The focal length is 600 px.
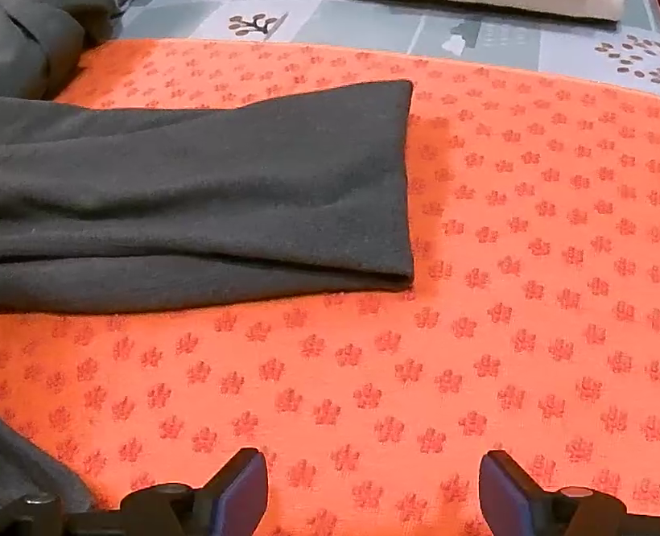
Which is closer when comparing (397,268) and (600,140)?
(397,268)

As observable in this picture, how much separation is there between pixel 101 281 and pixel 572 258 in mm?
244

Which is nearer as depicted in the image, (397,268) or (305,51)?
(397,268)

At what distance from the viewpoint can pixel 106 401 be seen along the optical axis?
0.269 metres

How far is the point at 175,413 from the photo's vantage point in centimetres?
26.0

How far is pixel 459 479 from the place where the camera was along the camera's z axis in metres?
0.225

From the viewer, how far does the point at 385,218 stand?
304mm

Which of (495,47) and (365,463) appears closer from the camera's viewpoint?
(365,463)

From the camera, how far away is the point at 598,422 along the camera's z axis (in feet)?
0.758

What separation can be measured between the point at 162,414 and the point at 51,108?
0.261 m

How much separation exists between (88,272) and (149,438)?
0.332 feet

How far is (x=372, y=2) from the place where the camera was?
509 mm

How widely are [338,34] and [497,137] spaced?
187 mm

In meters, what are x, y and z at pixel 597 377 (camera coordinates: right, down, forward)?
(0.119, 0.047, 0.245)

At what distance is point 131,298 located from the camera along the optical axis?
298mm

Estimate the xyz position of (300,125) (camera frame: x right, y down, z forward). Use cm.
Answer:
(-1.8, -8.2, 34.2)

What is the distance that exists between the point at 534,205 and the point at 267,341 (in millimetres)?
161

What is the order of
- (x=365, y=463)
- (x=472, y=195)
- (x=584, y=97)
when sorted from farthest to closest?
(x=584, y=97) > (x=472, y=195) > (x=365, y=463)

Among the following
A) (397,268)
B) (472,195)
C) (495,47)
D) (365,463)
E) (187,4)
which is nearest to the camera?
(365,463)

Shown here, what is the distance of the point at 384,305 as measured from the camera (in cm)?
28.5

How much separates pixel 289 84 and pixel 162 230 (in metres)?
0.170

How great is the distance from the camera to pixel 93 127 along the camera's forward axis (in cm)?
38.6

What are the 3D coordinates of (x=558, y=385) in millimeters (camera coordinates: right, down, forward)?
(99, 51, 246)
